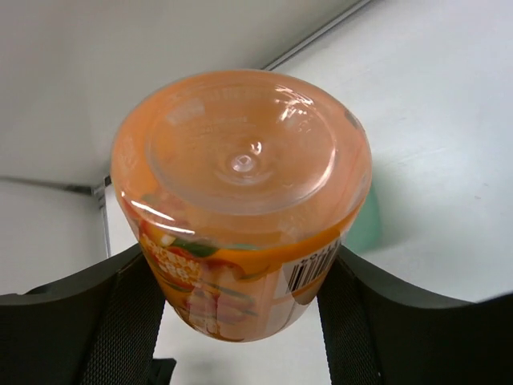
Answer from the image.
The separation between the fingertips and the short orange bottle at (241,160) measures 0.06 meters.
